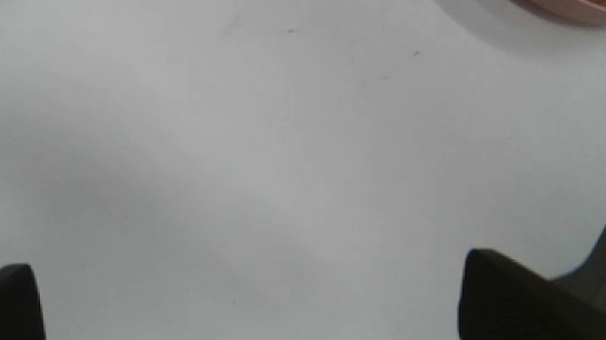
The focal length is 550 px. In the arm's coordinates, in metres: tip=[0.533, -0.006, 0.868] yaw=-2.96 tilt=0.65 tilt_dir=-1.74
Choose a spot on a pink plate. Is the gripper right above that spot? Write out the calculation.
Pink plate: pixel (569, 6)
Going straight down, the gripper lands at: (172, 312)
Error right in the picture ≈ 0.235 m
Error up in the picture ≈ 0.185 m
Picture right, in the arm's axes = (cos(yaw), sin(yaw)) = (cos(-2.96), sin(-2.96)) = (-0.984, -0.181)
Picture up, in the arm's axes = (-sin(yaw), cos(yaw)) = (0.181, -0.984)
Move = error right × picture right + error up × picture up = 0.235 × (-0.984, -0.181) + 0.185 × (0.181, -0.984) = (-0.198, -0.225) m
Target = tip + move = (0.533, -0.006) + (-0.198, -0.225) = (0.335, -0.231) m
Distance to move = √((-0.198)² + (-0.225)²) = 0.300 m
Lined up (within 0.02 m)? 0.300 ≥ 0.02, so no
